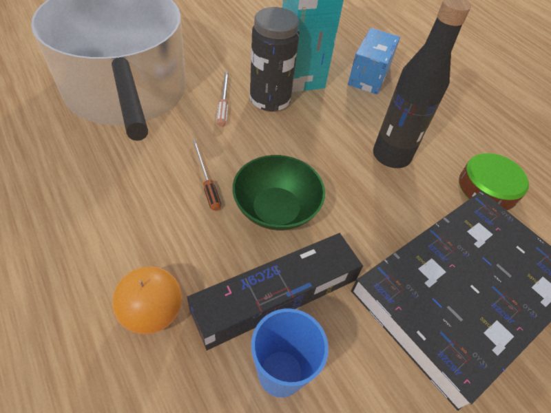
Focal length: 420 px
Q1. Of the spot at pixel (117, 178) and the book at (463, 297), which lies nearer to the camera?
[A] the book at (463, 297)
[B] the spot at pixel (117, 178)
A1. A

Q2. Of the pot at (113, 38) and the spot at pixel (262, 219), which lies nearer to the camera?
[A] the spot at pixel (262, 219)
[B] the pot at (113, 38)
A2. A

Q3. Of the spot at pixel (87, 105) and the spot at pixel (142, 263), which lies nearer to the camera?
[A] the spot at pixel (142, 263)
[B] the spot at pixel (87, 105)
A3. A

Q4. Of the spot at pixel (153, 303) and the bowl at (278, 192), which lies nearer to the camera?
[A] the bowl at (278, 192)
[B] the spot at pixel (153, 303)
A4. B

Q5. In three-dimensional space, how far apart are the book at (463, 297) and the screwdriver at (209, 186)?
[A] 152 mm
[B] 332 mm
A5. B

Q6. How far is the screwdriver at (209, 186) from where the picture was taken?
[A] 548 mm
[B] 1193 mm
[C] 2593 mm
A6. A

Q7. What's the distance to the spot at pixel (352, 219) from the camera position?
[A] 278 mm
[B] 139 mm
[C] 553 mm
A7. C

